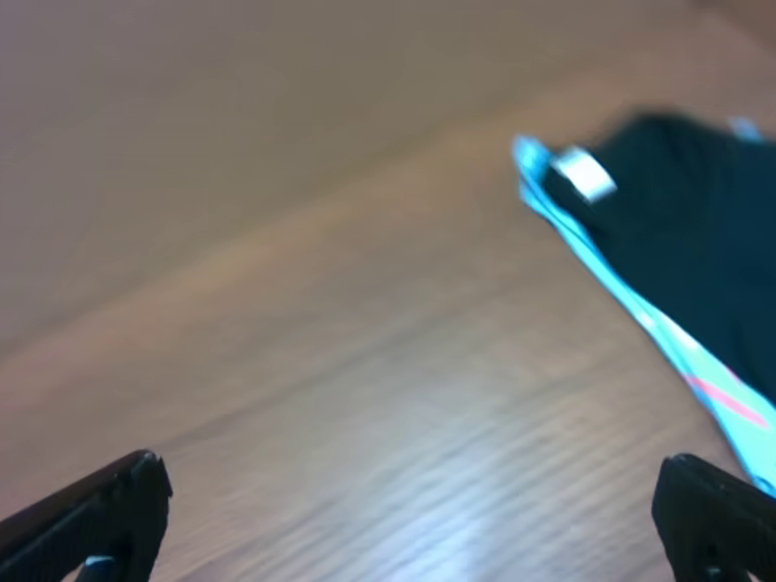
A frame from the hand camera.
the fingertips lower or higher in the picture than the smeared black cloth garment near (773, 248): lower
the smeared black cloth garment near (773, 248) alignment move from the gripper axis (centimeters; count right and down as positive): 24.7, 5.1
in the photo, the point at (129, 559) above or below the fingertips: below
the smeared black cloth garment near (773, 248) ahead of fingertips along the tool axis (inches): 10.5
